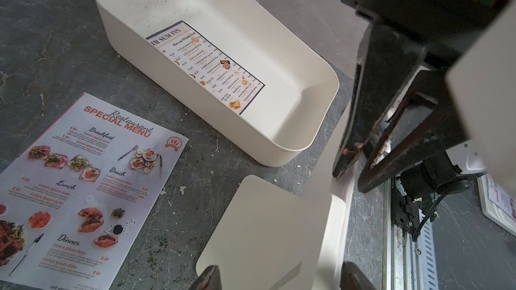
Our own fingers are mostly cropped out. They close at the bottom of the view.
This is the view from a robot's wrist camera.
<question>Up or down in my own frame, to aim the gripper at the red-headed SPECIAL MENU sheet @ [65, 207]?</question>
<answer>down</answer>
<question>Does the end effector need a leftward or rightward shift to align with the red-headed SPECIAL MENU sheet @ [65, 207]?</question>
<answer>left</answer>
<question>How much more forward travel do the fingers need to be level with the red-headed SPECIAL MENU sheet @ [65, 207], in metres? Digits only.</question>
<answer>0.118</answer>
